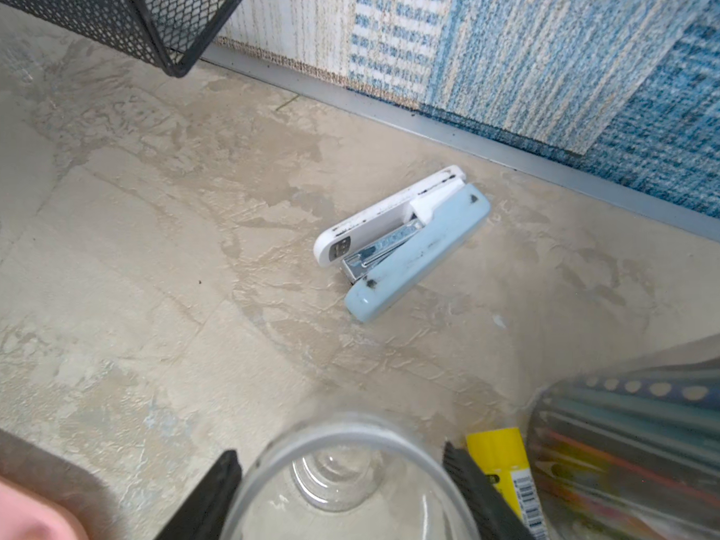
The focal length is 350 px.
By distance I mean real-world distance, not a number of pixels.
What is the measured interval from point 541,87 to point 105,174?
31.1 centimetres

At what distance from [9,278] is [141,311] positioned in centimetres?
8.5

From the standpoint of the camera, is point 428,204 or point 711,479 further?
point 428,204

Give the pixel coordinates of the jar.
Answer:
(338, 513)

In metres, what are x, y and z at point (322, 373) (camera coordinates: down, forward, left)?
(0.054, 0.194, 0.022)

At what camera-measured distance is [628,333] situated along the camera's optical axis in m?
0.222

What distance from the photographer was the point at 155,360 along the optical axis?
0.622 ft

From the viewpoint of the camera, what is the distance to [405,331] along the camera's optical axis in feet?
0.684

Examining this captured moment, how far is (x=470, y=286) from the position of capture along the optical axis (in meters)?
0.224

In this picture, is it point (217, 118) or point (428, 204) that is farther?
point (217, 118)

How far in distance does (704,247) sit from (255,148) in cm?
31.9

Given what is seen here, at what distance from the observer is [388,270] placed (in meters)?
0.192

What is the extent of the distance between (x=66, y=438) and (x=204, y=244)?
11.8cm

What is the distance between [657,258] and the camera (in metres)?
0.245

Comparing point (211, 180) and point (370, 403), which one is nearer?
point (370, 403)

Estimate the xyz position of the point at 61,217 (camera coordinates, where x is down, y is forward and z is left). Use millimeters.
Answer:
(-32, 220, 195)

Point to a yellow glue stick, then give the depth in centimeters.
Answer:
[498,460], 16.2 centimeters

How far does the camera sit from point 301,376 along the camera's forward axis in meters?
0.193

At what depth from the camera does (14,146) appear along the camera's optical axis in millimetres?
241
